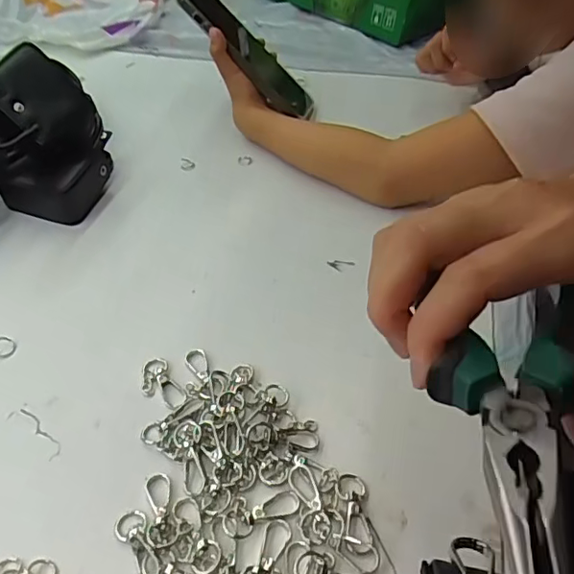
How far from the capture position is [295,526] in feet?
0.882

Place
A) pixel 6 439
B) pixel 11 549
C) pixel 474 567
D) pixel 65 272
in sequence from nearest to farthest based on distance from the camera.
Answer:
pixel 474 567, pixel 11 549, pixel 6 439, pixel 65 272

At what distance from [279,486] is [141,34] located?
608 millimetres

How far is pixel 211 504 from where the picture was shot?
27.4cm

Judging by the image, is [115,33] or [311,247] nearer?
[311,247]

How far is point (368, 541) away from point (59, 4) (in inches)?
32.44

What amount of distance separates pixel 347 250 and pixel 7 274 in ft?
0.822

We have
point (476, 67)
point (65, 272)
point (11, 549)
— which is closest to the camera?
point (11, 549)

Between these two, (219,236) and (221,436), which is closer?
(221,436)

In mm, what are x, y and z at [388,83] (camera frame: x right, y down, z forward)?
(117, -237, 638)

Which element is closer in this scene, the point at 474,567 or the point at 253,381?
the point at 474,567

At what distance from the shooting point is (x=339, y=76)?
64.6 centimetres

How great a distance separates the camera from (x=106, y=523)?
0.269m

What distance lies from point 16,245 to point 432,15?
0.504 metres

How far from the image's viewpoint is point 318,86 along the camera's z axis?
667 millimetres

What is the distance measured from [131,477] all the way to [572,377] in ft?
0.711

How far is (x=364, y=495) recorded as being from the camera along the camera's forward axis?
28.1 cm

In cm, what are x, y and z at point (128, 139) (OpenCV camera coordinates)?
(-15.6, -14.5, 52.9)

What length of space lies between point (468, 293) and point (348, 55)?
21.26 inches

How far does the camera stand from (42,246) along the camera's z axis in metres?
0.417

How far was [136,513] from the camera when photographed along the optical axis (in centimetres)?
27.2

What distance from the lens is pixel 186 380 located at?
0.328m

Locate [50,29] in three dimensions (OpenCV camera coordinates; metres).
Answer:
(-0.294, -0.321, 0.664)
